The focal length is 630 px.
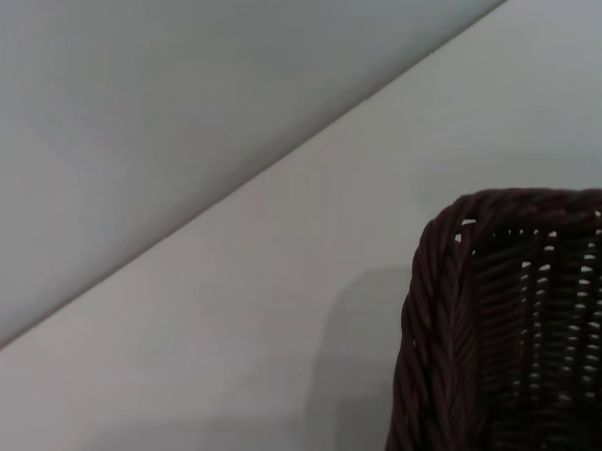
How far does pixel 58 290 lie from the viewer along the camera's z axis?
298 millimetres

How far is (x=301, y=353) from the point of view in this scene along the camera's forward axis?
26.1cm

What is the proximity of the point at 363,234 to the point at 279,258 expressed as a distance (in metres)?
0.040

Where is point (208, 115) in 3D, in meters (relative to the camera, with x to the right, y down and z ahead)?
(-0.040, -0.047, 0.271)

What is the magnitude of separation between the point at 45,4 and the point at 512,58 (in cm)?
23.1

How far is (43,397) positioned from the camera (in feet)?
0.884

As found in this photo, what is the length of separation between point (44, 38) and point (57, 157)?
0.053 m

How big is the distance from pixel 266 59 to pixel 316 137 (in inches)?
2.59

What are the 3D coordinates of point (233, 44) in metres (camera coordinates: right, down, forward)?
(-0.027, -0.072, 0.250)

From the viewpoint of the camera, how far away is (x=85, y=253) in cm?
29.0

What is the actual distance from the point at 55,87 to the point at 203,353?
4.83 inches

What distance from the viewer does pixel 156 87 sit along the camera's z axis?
244 millimetres

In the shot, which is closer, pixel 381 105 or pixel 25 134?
pixel 25 134

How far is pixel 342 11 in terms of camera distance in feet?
0.909

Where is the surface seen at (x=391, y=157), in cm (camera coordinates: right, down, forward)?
(4.4, -3.3, 30.8)

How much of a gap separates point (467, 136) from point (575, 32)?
3.66 inches

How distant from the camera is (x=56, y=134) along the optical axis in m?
0.235

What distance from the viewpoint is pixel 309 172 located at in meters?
0.314

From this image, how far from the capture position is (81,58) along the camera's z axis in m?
0.217
